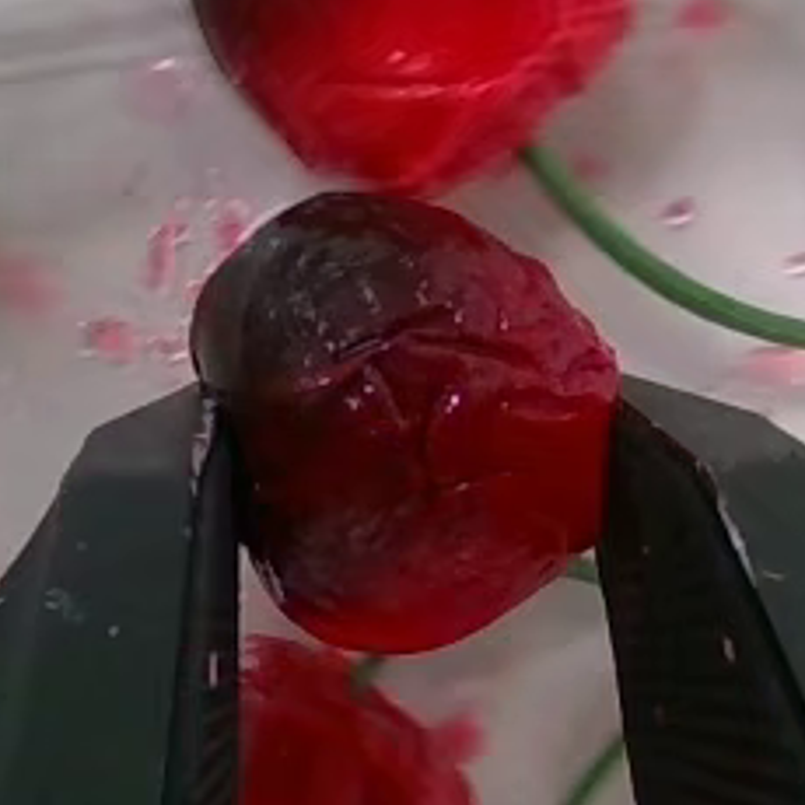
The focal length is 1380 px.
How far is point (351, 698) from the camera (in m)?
0.107
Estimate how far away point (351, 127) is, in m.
0.101
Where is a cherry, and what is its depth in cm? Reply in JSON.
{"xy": [404, 418], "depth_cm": 8.5}
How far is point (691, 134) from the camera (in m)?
0.116
